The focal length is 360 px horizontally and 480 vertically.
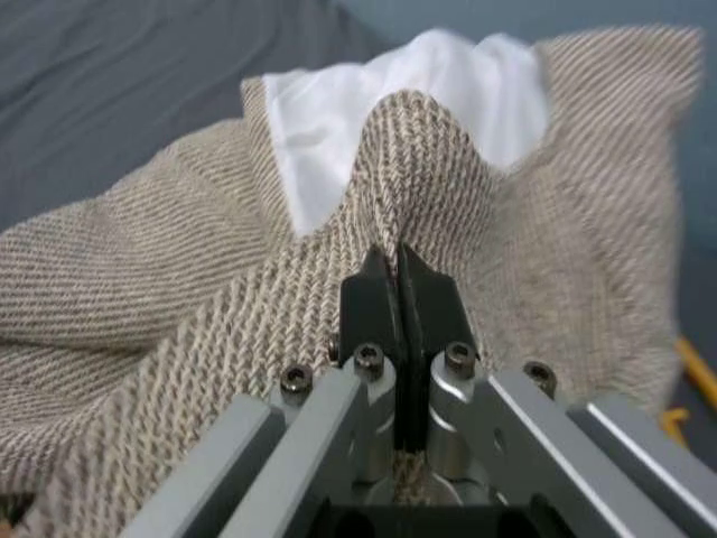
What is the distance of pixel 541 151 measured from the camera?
226 mm

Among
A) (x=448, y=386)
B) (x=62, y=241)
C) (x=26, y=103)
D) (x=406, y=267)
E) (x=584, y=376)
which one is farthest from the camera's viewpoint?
(x=26, y=103)

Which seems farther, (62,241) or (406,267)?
(62,241)

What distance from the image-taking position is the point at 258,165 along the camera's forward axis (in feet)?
0.942

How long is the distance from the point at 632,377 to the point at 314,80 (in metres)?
0.281

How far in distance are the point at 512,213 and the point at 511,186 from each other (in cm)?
1.7

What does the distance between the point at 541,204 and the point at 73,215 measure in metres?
0.320

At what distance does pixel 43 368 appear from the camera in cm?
21.9

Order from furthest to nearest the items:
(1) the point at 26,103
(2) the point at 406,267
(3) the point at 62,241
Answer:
(1) the point at 26,103
(3) the point at 62,241
(2) the point at 406,267

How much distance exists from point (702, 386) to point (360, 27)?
517 mm

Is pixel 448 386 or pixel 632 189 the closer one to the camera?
pixel 448 386

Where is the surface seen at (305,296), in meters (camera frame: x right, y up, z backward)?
(-0.019, -0.008, -0.138)

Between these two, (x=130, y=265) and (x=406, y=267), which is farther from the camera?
(x=130, y=265)

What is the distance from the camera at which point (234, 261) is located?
260 millimetres

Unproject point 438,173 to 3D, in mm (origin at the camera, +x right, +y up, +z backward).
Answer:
(34, 29, -147)

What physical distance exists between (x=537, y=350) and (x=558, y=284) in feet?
0.111

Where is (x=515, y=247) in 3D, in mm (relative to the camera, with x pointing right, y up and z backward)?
(90, 9, -201)

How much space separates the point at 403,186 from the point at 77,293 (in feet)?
0.730

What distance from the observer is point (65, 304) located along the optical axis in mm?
229

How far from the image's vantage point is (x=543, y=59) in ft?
0.826

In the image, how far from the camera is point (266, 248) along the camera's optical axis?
0.263 meters

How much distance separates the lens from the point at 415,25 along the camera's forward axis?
536 mm

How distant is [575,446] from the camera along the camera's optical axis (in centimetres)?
6.3
